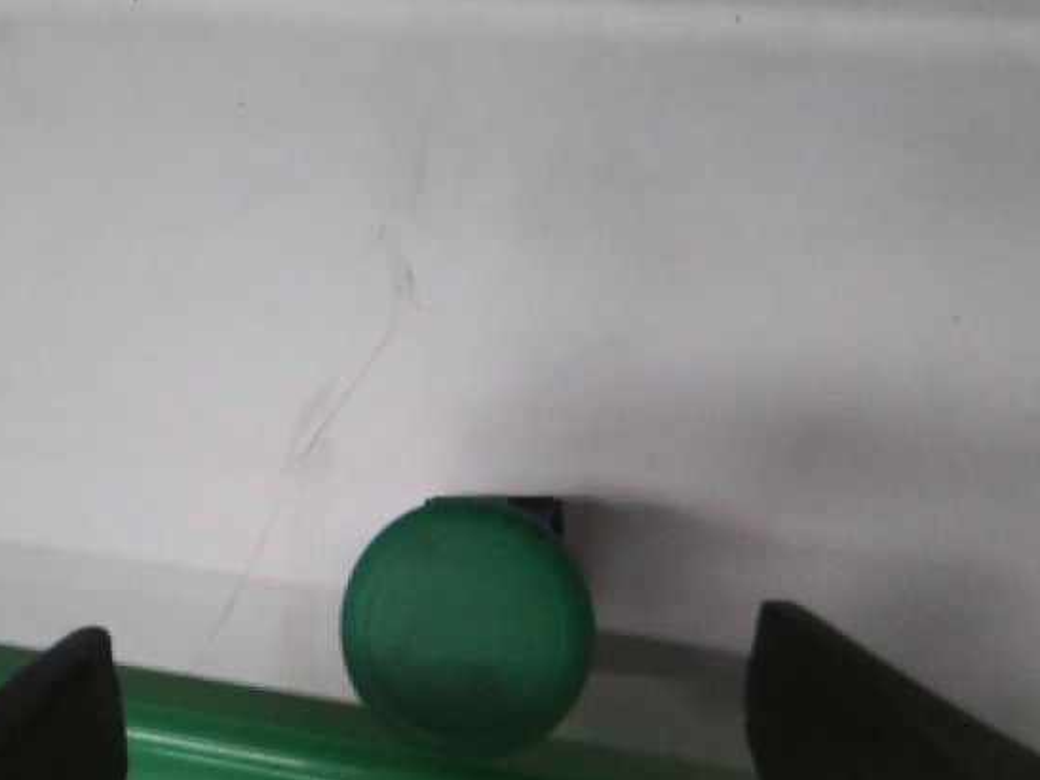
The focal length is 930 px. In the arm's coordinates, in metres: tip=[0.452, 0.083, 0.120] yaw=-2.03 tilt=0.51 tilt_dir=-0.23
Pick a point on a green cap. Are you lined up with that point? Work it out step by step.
Green cap: at (470, 624)
Spot straight below the gripper: (470, 664)
Error right in the picture ≈ 0.000 m
Error up in the picture ≈ 0.006 m
Picture right, in the arm's axes = (cos(yaw), sin(yaw)) = (cos(-2.03), sin(-2.03)) = (-0.443, -0.896)
Picture up, in the arm's axes = (-sin(yaw), cos(yaw)) = (0.896, -0.443)
Move = error right × picture right + error up × picture up = 0.000 × (-0.443, -0.896) + 0.006 × (0.896, -0.443) = (0.005, -0.003) m
New position = tip + move = (0.452, 0.083) + (0.005, -0.003) = (0.457, 0.080) m
Distance to move = √(0.005² + (-0.003)²) = 0.006 m
Lined up (within 0.02 m)? 0.006 < 0.02, so yes
